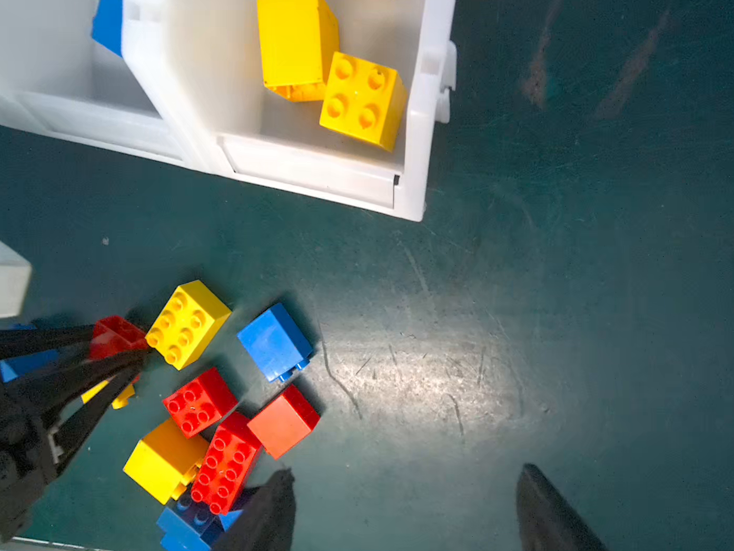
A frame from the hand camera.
In order to align with the blue lego at column 274, row 341, should the arm translate left or right? Use a full sentence.
Answer: Horizontally, the blue lego at column 274, row 341 is offset from the gripper to the left.
How much further along its pointing direction must the tool tip go to reach the level of the square yellow brick at column 161, row 466? Use inches. Use a full sentence.
Answer: For the fingertips to be even with the square yellow brick at column 161, row 466, the arm must advance 4.3 in.
How far must I translate sideways so my jaws align with the square yellow brick at column 161, row 466? Use inches. Use a full sentence.
Answer: The arm's lateral step to align the jaws with the square yellow brick at column 161, row 466 is 6.4 in left.
In the approach direction, what's the distance between the fingertips and the blue lego at column 274, row 341? Use inches. Use a full sentence.
Answer: Along the tool axis, the blue lego at column 274, row 341 sits beyond the tool tip by 5.3 in.
